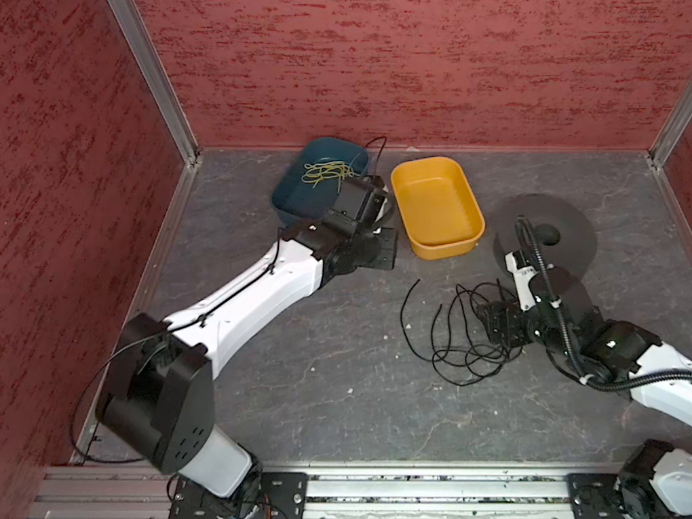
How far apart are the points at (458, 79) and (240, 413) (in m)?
0.794
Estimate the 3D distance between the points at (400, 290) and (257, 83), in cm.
57.0
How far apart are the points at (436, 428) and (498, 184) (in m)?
0.567
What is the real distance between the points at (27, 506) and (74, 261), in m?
0.373
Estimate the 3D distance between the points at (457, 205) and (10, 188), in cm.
80.7
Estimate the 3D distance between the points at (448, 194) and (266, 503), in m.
0.706
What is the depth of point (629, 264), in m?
1.038
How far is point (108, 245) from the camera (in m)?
0.939
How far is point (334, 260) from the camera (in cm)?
60.9
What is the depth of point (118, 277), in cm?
98.0
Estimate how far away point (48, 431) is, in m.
0.790
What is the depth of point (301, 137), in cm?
123.5
